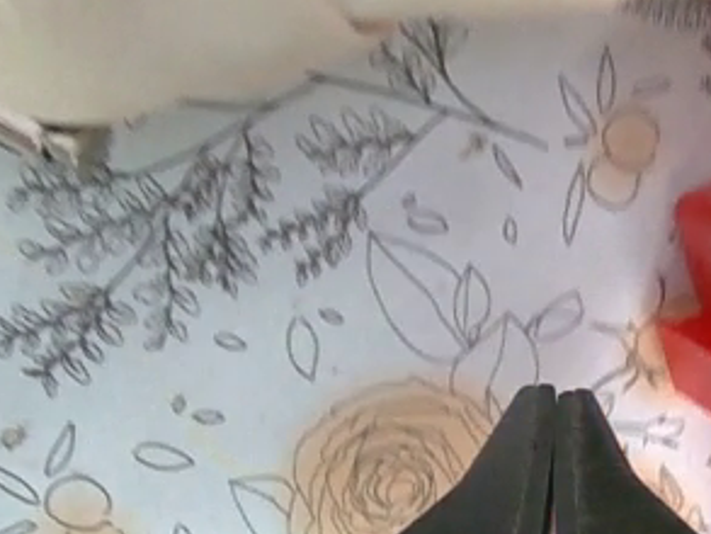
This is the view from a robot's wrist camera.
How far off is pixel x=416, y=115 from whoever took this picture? approximately 169 millimetres
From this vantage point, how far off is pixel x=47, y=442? approximately 172 millimetres
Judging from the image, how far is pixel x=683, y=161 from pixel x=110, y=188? approximately 93 millimetres
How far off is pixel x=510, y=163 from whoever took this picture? approximately 173 millimetres
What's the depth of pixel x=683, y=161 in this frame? approximately 176 millimetres
